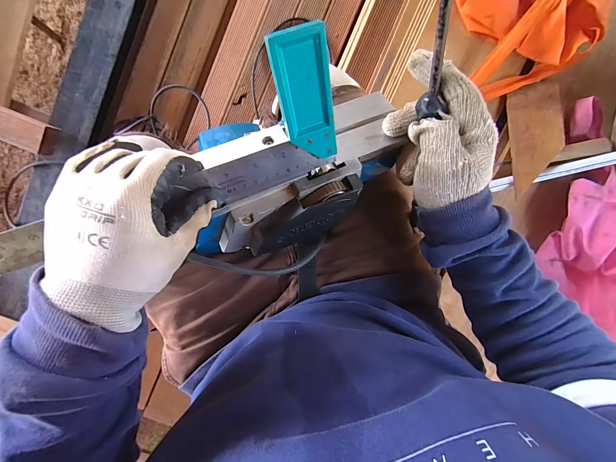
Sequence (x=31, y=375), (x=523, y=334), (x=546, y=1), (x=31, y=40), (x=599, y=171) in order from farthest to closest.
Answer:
(x=31, y=40) → (x=599, y=171) → (x=546, y=1) → (x=523, y=334) → (x=31, y=375)

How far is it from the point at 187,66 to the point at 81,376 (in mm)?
776

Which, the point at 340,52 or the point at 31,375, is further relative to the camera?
the point at 340,52

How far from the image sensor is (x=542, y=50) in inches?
18.31

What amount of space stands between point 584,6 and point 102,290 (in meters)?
0.733

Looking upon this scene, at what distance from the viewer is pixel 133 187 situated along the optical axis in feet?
0.591

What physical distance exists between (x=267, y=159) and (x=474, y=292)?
0.253 m

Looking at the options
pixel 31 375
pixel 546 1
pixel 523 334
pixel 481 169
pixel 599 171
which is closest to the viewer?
pixel 31 375

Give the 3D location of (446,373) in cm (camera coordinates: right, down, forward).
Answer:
(12.2, 12.6, 25.3)

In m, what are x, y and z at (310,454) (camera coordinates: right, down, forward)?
(0.002, 0.151, 0.194)

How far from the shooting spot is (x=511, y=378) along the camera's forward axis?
0.311 meters

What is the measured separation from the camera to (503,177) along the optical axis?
1.647 feet

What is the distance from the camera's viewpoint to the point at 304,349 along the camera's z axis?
0.270 m

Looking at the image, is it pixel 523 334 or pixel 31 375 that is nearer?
pixel 31 375

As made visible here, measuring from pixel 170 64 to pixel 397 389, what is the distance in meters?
0.862

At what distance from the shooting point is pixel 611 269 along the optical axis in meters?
0.466

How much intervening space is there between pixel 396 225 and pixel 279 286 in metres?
0.165

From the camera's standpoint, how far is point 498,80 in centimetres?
50.2

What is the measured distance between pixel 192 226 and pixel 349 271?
0.668 ft

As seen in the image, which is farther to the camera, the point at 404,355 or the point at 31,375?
the point at 404,355

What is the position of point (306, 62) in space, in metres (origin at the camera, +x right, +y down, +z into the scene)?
(-0.001, -0.119, 0.202)

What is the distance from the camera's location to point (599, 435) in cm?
17.8

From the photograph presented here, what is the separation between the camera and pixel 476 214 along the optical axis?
0.267 meters
